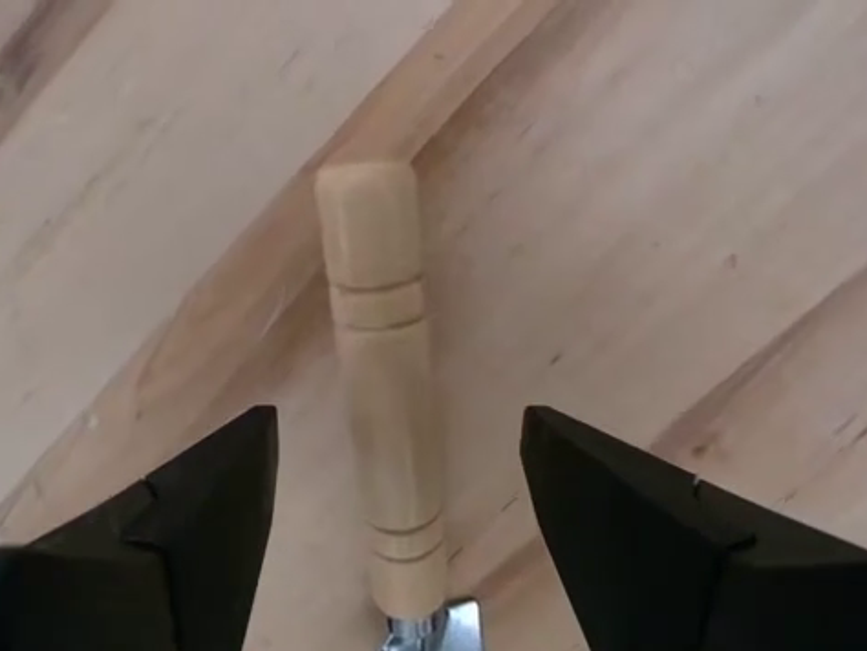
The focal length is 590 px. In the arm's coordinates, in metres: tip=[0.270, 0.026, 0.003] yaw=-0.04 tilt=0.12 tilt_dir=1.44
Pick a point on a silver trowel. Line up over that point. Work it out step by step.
Silver trowel: at (375, 421)
Where the gripper would land: (404, 434)
Gap right in the picture ≈ -0.005 m
Gap up in the picture ≈ 0.003 m
Picture right, in the arm's axes = (cos(yaw), sin(yaw)) = (cos(-0.04), sin(-0.04)) = (0.999, -0.040)
Picture up, in the arm's axes = (-sin(yaw), cos(yaw)) = (0.040, 0.999)
Move = gap right × picture right + gap up × picture up = -0.005 × (0.999, -0.040) + 0.003 × (0.040, 0.999) = (-0.005, 0.003) m
Goal = tip + move = (0.270, 0.026) + (-0.005, 0.003) = (0.265, 0.029) m
Distance to move = √((-0.005)² + 0.003²) = 0.006 m
Lined up before moving (within 0.02 m)? 0.006 < 0.02, so yes
